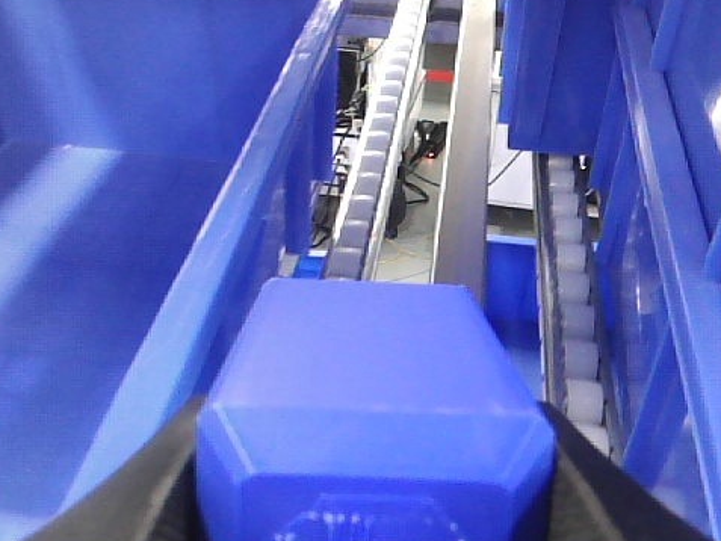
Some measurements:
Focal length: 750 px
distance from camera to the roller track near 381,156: 69.3 cm
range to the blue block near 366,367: 10.9 cm
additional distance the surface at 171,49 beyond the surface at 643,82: 15.0 cm
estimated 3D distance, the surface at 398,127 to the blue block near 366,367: 66.3 cm
